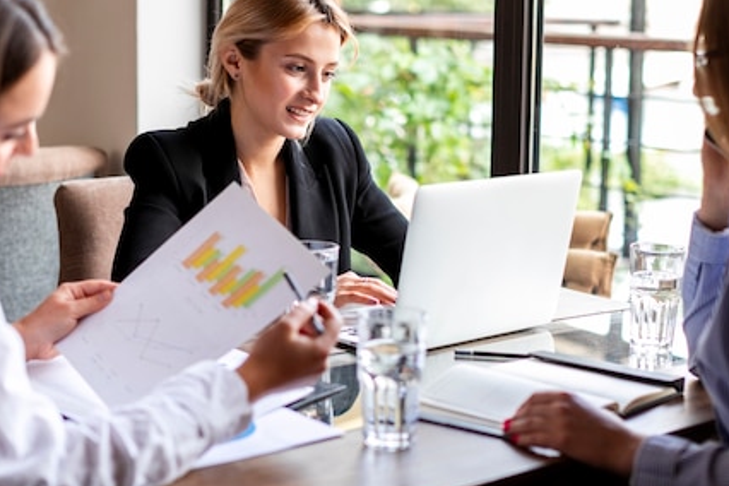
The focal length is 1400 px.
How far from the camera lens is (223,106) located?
251cm

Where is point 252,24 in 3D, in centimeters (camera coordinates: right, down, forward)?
(-20, -38, 246)

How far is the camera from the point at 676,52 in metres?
2.61

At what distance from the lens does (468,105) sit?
3220 millimetres

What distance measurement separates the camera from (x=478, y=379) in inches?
67.1

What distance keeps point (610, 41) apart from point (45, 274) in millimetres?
1493

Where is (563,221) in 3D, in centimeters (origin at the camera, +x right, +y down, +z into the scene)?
(29, -3, 201)

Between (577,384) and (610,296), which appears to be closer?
(577,384)

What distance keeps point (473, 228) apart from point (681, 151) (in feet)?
3.00

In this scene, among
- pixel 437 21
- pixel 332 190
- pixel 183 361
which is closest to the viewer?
pixel 183 361

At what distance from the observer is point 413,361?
4.96 feet

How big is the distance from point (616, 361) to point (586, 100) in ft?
3.22

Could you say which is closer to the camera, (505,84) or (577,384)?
(577,384)

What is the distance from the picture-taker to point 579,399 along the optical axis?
150 centimetres

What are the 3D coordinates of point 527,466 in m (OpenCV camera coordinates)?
(0.17, 0.23, 1.43)

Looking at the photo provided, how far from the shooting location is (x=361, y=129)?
3598 mm

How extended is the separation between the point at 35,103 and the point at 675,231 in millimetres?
1636

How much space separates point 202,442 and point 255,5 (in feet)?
4.13

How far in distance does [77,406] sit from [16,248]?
180 centimetres

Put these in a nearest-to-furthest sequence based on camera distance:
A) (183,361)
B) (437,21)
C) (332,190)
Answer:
1. (183,361)
2. (332,190)
3. (437,21)

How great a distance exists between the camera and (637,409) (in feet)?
5.44

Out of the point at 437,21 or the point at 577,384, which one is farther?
the point at 437,21

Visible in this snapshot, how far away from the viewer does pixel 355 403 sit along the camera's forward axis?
1.68 metres
